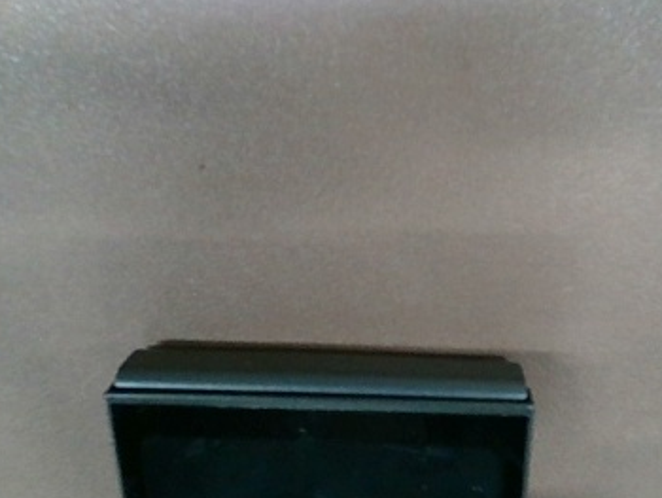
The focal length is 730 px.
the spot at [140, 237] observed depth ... 128 mm
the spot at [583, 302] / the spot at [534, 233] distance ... 15 mm
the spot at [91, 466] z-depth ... 143 mm
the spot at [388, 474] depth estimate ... 117 mm
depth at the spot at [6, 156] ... 126 mm
